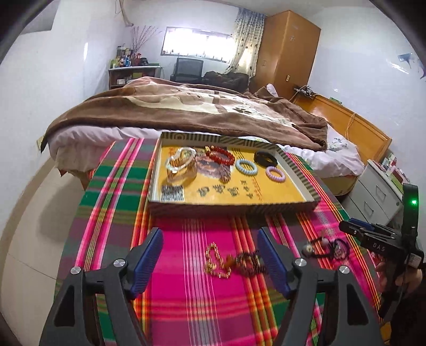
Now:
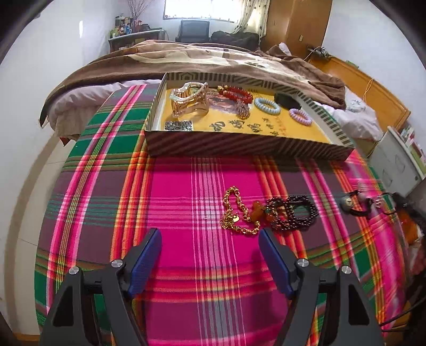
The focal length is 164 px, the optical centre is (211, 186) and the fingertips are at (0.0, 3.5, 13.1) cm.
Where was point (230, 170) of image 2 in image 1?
[212, 230]
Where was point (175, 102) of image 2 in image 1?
[170, 170]
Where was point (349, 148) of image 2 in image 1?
[315, 201]
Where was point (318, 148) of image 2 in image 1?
[284, 207]
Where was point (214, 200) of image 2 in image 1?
[199, 253]
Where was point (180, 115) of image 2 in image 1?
[174, 181]
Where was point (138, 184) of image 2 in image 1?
[143, 240]
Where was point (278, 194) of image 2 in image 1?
[247, 248]
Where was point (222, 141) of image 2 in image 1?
[206, 209]
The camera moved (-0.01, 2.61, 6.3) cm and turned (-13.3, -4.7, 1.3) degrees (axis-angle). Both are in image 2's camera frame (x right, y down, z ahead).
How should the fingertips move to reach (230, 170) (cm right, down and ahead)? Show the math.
Same point in image 1: (212, 230)
Lens distortion: too large to triangulate
Depth by eye: about 17.4 cm
Right of the camera = (x - centre x) * depth / focal length = (230 - 211) * 17.4 / 164 = 2.0 cm
Down from the camera = (y - centre y) * depth / focal length = (170 - 186) * 17.4 / 164 = -1.7 cm
From the fingertips = (right, down, depth) - fingertips = (2.0, -1.7, 17.4) - (0.0, 3.5, 13.1) = (2.0, -5.2, 4.3) cm
Between the fingers? no
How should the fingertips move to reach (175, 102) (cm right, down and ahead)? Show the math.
Same point in image 1: (170, 170)
Lens distortion: too large to triangulate
Depth by eye: about 19.0 cm
Right of the camera: about -4.7 cm
Down from the camera: about -11.0 cm
From the fingertips = (right, down, depth) - fingertips = (-4.7, -11.0, 19.0) - (0.0, 3.5, 13.1) = (-4.7, -14.5, 5.9) cm
Between the fingers? no
